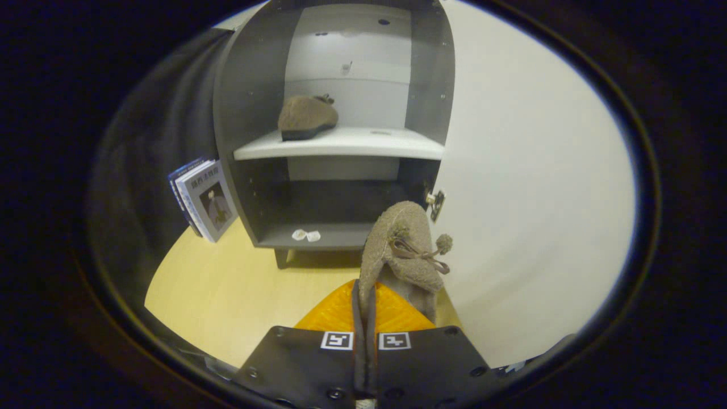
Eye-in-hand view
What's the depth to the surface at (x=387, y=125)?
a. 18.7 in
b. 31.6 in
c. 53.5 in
a
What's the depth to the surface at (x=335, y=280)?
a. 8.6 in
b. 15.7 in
b
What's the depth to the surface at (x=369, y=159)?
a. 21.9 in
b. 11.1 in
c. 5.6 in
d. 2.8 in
a
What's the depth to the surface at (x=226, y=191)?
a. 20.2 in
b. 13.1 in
a
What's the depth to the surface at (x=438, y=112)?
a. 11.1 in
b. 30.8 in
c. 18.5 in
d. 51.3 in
a
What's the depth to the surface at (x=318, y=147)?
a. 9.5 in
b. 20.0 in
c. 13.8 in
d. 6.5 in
a
